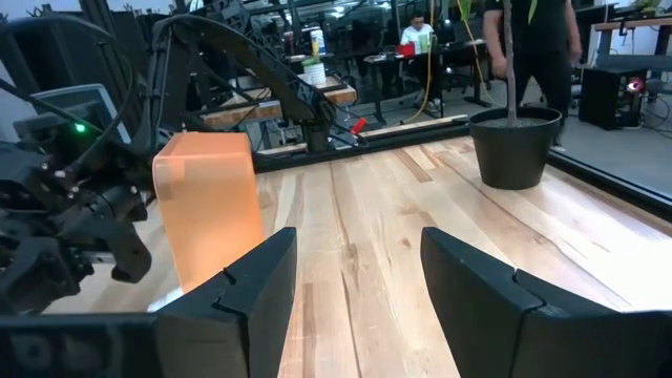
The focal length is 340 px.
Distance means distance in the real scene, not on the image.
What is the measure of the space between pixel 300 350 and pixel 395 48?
11.887 ft

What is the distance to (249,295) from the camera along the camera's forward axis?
66 millimetres

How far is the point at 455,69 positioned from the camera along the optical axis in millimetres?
3598

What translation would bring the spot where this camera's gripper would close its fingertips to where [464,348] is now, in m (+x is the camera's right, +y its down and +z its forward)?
(0.021, 0.019, -0.029)

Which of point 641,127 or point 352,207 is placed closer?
point 352,207

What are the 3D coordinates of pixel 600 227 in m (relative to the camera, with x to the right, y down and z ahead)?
(0.307, 0.044, 0.387)

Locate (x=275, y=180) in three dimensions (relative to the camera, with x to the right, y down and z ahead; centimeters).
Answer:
(-11.7, -1.8, 70.9)

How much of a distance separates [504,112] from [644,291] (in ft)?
1.054

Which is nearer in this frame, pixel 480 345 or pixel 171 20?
pixel 480 345

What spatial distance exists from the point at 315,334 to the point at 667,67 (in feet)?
11.254

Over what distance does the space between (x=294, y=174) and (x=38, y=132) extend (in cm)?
46.0

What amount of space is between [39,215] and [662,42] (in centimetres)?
412.5

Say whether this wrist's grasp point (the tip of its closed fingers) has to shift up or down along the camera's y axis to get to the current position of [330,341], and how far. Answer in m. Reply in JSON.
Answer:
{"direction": "down", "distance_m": 0.118}

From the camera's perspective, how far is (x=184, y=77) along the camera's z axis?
458 millimetres

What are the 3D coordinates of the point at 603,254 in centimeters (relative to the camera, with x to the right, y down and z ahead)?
(27.7, 6.7, 34.6)

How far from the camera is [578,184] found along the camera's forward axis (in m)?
0.481

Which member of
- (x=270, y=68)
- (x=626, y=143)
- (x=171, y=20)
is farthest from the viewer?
(x=626, y=143)

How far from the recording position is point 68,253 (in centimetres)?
28.0

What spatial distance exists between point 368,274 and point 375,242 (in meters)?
0.066

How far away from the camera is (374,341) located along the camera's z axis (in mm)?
295

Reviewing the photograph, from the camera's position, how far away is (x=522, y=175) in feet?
1.596

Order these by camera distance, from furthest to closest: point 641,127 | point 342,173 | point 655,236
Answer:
1. point 641,127
2. point 342,173
3. point 655,236

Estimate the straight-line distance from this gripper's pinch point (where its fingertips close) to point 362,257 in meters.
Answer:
0.309

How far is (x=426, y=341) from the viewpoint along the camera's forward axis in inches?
11.25

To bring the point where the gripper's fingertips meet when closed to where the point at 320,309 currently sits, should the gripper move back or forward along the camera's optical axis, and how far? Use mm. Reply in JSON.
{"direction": "forward", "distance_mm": 234}

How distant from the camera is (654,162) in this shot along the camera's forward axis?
2.229 meters
